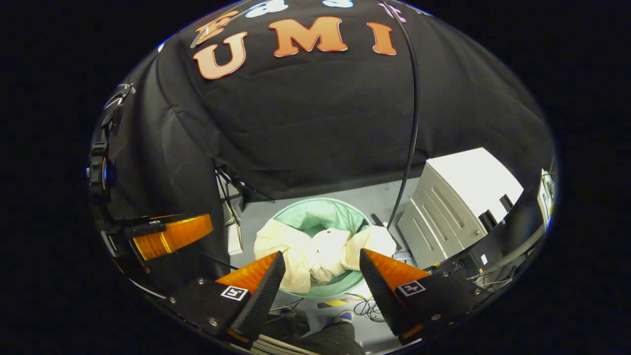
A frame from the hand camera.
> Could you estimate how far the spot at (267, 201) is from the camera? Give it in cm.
Around 122.7 cm
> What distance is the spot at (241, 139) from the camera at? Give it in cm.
Around 83.1 cm
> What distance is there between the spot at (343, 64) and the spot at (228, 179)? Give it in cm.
Around 106.3 cm
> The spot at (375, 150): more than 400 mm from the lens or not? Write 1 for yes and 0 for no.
1
